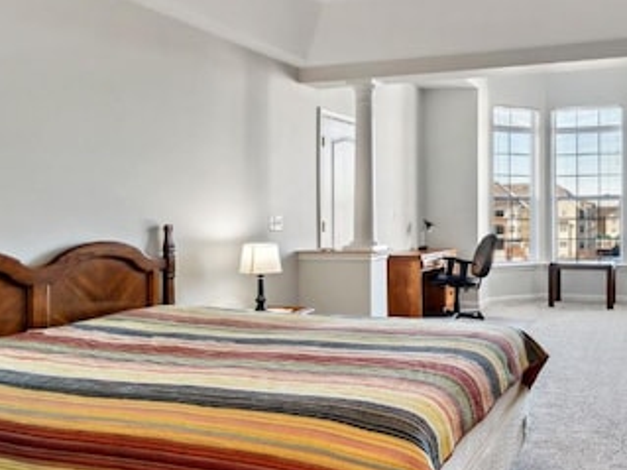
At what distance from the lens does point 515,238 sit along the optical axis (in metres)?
8.64

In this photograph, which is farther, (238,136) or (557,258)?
(557,258)

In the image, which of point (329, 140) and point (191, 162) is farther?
point (329, 140)

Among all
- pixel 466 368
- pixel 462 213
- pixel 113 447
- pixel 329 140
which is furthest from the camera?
pixel 462 213

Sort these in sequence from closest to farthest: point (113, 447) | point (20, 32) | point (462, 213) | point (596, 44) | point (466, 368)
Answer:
point (113, 447) < point (466, 368) < point (20, 32) < point (596, 44) < point (462, 213)

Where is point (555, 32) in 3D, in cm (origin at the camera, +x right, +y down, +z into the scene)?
(173, -144, 453)

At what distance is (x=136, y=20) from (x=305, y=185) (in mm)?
2240

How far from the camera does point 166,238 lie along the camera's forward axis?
13.9 ft

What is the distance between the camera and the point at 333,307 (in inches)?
228

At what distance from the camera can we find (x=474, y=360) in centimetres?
253

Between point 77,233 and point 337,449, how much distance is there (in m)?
2.44

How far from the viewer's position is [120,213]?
4.01 m

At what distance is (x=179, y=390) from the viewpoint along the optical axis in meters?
2.16

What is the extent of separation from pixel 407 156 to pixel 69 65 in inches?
201

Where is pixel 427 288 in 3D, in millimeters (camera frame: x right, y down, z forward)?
(1271, 575, 7426)

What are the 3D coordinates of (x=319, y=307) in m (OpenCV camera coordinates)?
(0.07, 0.60, 5.84)

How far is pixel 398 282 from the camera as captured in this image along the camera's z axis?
6732mm

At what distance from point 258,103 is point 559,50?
90.4 inches

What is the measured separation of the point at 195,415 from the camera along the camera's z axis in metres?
1.96

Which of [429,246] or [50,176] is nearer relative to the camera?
[50,176]

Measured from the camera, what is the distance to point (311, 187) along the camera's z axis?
5.97 metres

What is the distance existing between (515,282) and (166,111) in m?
5.69

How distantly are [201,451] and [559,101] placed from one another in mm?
7881
